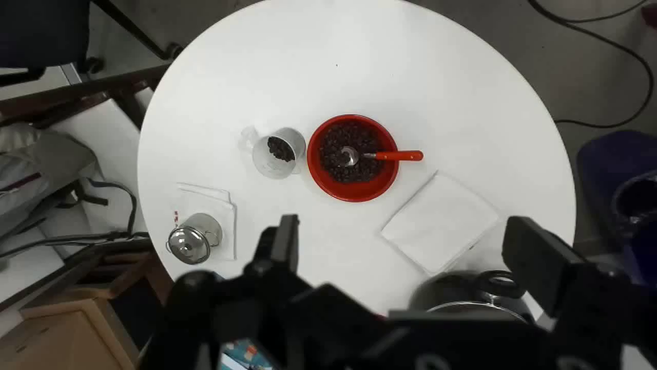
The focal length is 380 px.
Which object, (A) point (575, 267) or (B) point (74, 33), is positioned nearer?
(A) point (575, 267)

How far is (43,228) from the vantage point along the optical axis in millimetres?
1280

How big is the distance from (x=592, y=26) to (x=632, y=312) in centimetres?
142.4

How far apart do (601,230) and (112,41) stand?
2.110 metres

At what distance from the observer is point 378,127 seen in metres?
0.645

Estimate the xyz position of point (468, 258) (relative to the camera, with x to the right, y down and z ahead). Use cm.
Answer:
(27.7, 14.4, 74.1)

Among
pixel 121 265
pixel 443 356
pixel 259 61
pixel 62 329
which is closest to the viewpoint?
pixel 443 356

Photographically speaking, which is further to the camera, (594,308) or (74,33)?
(74,33)

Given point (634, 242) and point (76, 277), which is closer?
point (634, 242)

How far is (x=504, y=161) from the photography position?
650mm

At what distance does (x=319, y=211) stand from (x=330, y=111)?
0.212m

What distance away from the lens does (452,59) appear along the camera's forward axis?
1.994ft

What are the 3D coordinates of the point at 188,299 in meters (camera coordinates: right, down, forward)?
(-0.036, 0.030, 0.099)

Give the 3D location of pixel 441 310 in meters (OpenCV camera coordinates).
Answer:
(0.200, 0.218, 0.662)

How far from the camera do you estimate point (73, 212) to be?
124.8 cm

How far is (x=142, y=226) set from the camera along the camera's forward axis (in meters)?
1.199

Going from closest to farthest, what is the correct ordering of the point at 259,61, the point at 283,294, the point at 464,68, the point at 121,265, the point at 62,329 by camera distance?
1. the point at 283,294
2. the point at 464,68
3. the point at 259,61
4. the point at 62,329
5. the point at 121,265

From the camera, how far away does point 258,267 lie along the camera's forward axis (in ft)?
0.375

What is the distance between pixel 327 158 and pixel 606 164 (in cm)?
101.5

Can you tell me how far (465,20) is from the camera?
4.171ft

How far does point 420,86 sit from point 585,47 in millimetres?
938

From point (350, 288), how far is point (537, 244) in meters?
0.734

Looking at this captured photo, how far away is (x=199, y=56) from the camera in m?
0.708
